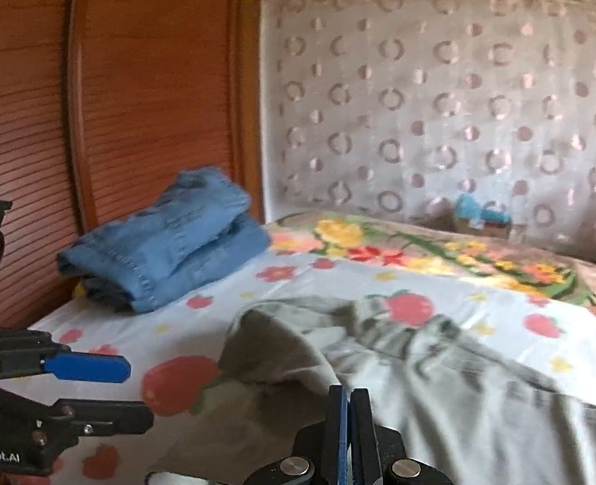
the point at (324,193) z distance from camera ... 235.9 cm
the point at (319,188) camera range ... 236.6 cm
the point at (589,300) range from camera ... 84.6 cm
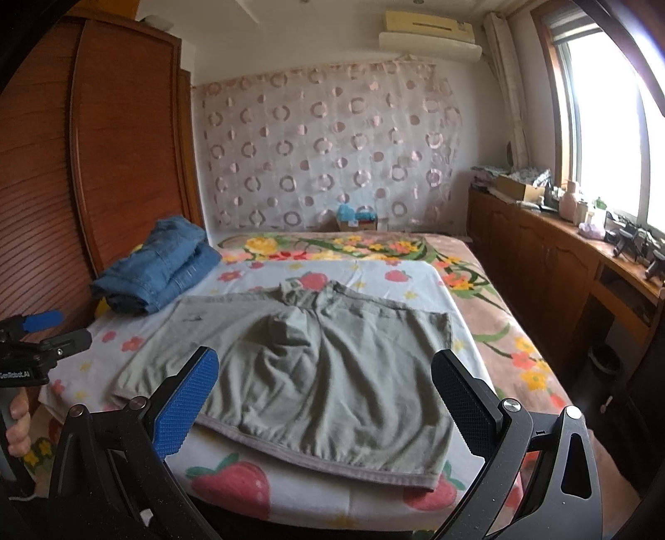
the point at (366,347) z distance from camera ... 30.4 cm
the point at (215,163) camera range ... 205.4 cm
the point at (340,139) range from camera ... 189.7 cm
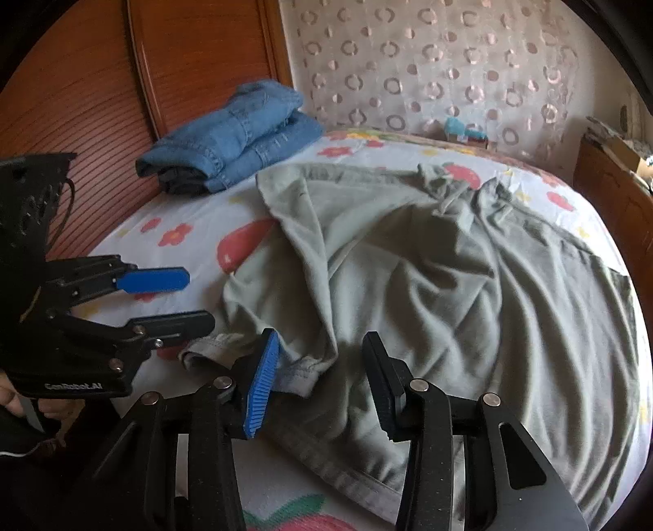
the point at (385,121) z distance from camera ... 175.6 cm
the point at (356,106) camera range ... 176.6 cm
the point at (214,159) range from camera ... 25.4 cm
